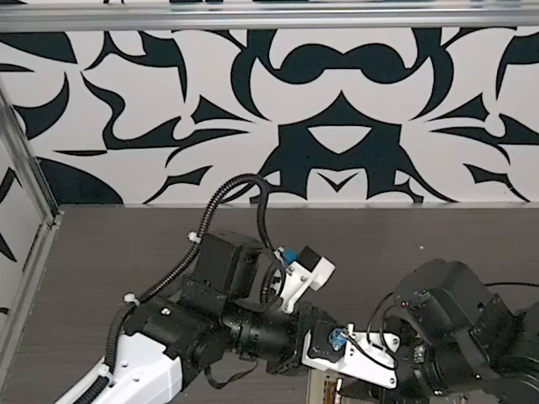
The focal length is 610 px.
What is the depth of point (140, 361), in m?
0.528
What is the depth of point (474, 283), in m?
0.502
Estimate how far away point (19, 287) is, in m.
1.176
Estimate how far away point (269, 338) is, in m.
0.657
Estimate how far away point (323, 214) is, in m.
1.241
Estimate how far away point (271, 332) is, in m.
0.657
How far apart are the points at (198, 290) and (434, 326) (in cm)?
24.6
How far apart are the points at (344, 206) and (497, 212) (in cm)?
31.8
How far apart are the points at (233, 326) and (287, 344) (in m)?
0.064
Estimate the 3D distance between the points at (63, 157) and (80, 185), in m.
0.076
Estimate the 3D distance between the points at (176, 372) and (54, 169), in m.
0.806
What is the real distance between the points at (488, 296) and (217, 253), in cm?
26.5
